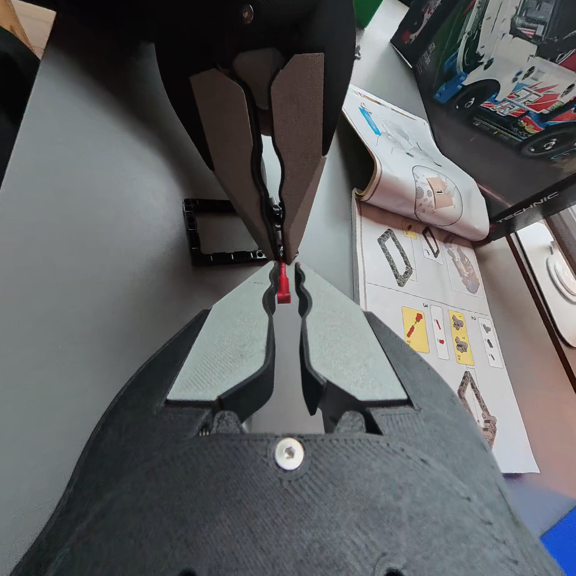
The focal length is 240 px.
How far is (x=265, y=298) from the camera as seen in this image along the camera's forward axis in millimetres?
103

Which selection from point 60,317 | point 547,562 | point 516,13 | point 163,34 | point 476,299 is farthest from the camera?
point 516,13

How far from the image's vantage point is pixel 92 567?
3.7 cm

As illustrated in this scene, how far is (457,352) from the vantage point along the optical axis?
0.823 ft

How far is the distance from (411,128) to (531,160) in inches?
6.76

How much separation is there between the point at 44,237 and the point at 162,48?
129mm

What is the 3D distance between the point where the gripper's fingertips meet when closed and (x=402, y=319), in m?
0.147

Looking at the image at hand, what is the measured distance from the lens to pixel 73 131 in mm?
181

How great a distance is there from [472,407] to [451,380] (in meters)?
0.031

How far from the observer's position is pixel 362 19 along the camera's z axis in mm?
438

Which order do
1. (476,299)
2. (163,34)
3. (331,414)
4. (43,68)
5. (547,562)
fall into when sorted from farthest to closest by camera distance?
(476,299), (43,68), (163,34), (331,414), (547,562)

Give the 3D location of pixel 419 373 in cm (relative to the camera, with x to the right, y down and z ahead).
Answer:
(3.9, 2.5, 7.1)

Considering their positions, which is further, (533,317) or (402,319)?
(533,317)

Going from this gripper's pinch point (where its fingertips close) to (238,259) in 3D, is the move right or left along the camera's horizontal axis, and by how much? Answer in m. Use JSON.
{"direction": "left", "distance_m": 0.038}

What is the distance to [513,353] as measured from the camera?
29.0 cm

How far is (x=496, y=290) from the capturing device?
325mm

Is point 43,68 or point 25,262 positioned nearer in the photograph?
point 25,262

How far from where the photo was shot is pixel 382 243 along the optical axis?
26.3 cm

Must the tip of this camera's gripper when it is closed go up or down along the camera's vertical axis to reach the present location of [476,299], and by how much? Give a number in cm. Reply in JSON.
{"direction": "down", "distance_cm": 2.8}

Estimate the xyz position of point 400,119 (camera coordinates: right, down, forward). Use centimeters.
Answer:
(17.6, -26.4, 37.9)

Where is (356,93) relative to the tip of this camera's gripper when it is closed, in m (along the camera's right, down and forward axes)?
(0.102, -0.275, 0.206)

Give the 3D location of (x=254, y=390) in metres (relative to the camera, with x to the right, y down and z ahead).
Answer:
(-0.010, 0.029, 0.069)

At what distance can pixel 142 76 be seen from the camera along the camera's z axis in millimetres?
223

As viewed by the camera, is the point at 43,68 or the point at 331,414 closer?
the point at 331,414

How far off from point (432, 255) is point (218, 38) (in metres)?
0.279

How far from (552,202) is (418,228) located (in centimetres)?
15.4

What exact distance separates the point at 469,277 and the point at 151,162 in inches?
14.29
